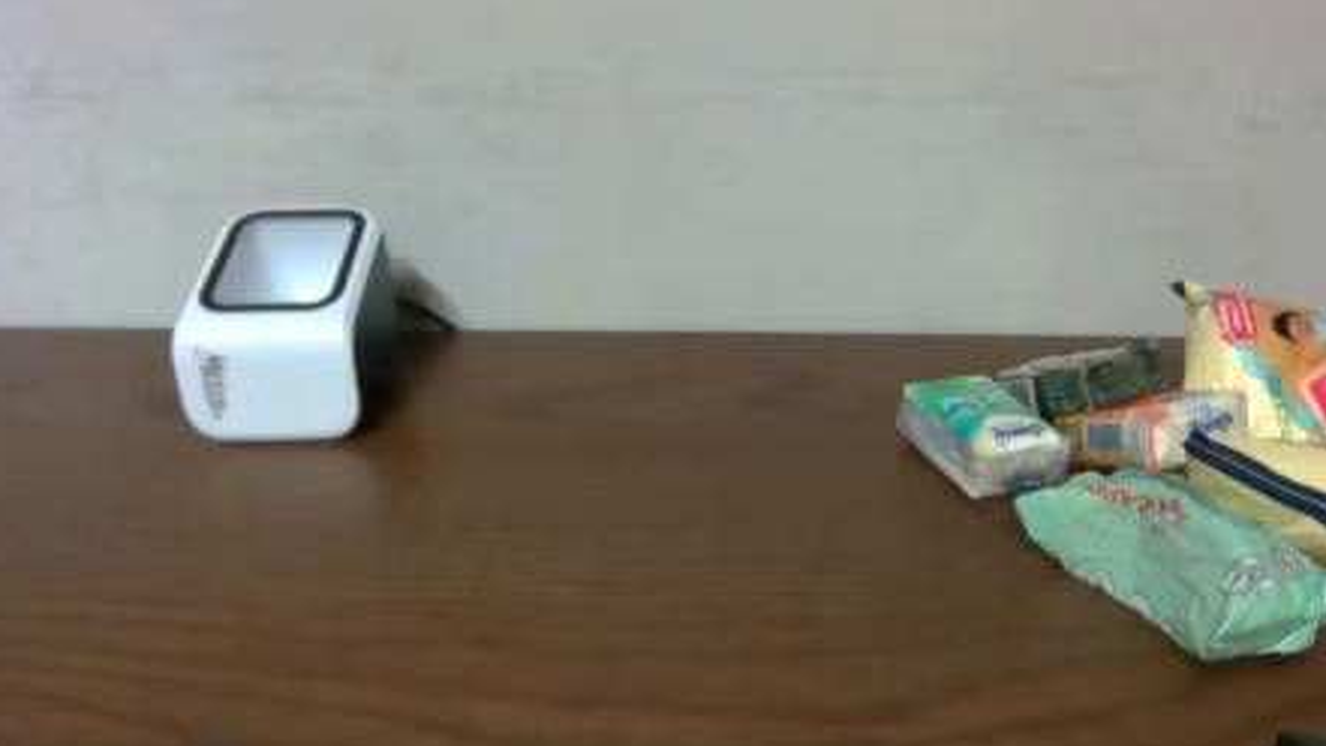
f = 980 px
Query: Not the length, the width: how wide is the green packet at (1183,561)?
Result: 4.7 centimeters
